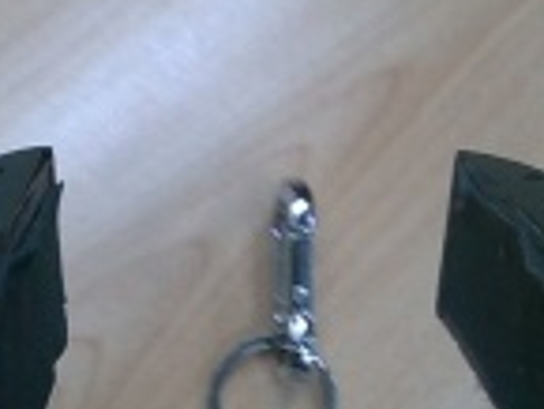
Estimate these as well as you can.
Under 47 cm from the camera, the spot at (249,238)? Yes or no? Yes
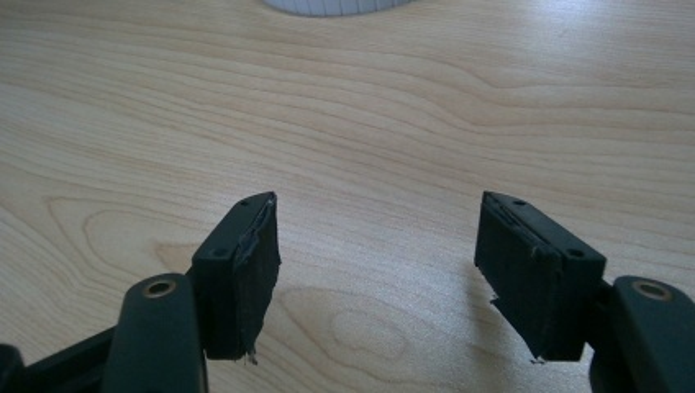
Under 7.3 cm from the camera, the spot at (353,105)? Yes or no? No
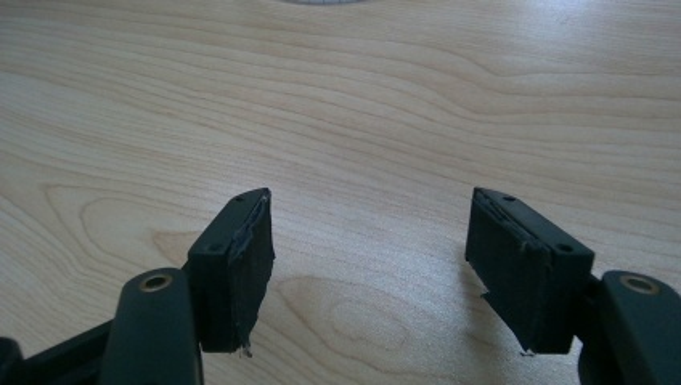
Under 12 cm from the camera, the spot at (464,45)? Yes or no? No
